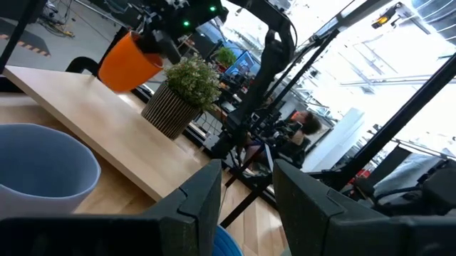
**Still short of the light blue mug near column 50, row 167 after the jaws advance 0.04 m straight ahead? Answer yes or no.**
yes

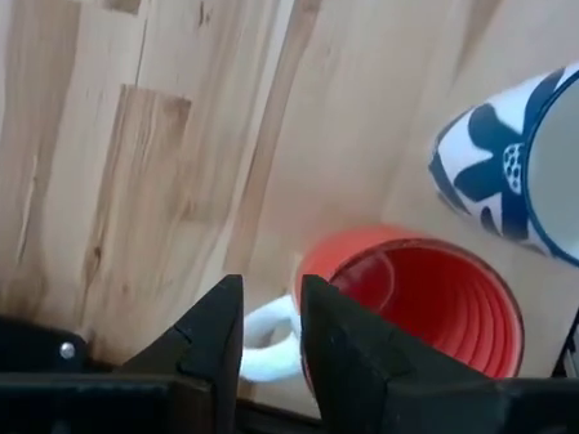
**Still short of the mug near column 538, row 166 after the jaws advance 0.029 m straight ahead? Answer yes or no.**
yes

